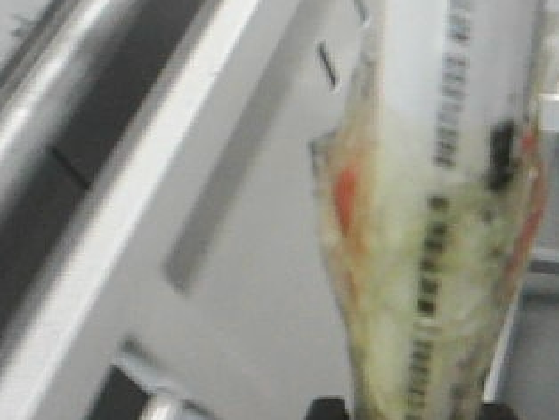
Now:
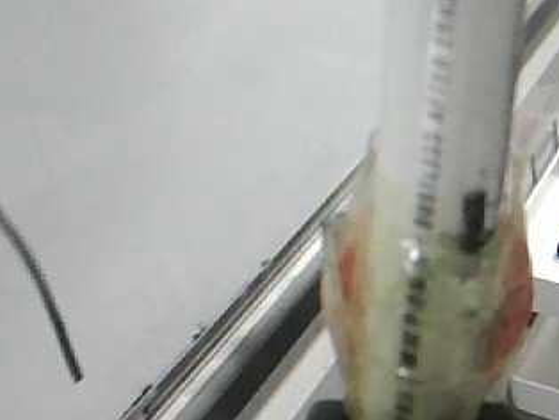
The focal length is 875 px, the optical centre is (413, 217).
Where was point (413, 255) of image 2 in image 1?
moved
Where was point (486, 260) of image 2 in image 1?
moved
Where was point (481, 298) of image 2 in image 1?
moved
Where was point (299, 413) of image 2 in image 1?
[191, 128]
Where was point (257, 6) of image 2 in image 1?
out of view
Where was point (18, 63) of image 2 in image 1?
out of view
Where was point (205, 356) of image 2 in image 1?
[37, 58]
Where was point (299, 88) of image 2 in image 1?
out of view
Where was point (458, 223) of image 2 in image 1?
moved
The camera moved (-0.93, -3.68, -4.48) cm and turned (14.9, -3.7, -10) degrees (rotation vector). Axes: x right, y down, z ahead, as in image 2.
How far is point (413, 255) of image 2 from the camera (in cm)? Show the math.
Match in image 1: it moved, so can't triangulate
Estimated depth ~ 9.8 cm
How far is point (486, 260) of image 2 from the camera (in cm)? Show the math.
Match in image 1: it moved, so can't triangulate
Estimated depth ~ 9.9 cm
